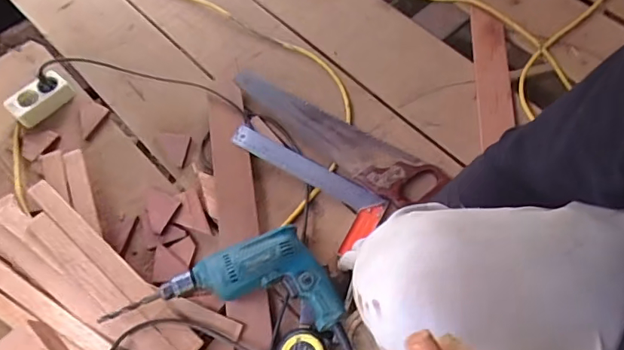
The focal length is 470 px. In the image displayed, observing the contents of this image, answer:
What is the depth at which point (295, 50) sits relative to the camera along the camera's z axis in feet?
3.153

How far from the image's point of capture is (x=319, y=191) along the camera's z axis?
0.825 metres

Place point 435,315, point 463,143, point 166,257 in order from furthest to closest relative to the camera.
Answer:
point 463,143
point 166,257
point 435,315

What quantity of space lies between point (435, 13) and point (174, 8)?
0.582m

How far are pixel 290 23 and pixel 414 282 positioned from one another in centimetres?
78.5

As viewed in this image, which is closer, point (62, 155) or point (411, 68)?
point (62, 155)

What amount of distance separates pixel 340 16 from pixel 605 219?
2.358ft

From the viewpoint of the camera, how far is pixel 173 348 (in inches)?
27.71

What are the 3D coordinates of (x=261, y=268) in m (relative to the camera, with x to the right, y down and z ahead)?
(-0.074, 0.137, 0.714)

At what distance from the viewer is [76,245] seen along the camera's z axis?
77.5 cm

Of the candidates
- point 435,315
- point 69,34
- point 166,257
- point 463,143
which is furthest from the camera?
point 69,34

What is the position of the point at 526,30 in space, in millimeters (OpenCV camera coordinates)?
(463, -312, 961)

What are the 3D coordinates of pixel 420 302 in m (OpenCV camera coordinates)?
(0.074, 0.087, 0.321)

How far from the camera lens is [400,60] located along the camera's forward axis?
37.00 inches

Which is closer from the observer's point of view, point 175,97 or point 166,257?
point 166,257

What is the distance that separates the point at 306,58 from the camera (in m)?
0.953

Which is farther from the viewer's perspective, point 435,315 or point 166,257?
point 166,257

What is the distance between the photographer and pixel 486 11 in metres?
0.969

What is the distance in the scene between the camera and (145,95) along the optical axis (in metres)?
0.906

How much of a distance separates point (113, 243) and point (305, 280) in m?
0.330

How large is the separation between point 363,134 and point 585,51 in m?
0.506

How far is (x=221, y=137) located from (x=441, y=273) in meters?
0.620

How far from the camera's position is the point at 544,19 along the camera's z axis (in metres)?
1.008
